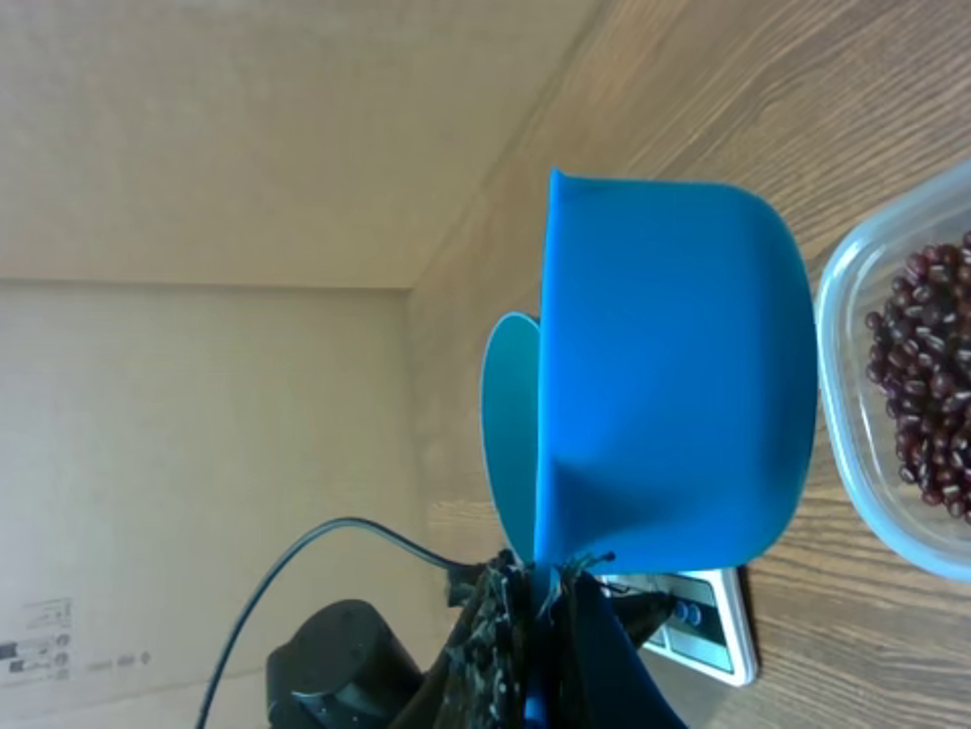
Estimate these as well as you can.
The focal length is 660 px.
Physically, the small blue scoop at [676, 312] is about 6.2 centimetres in length.
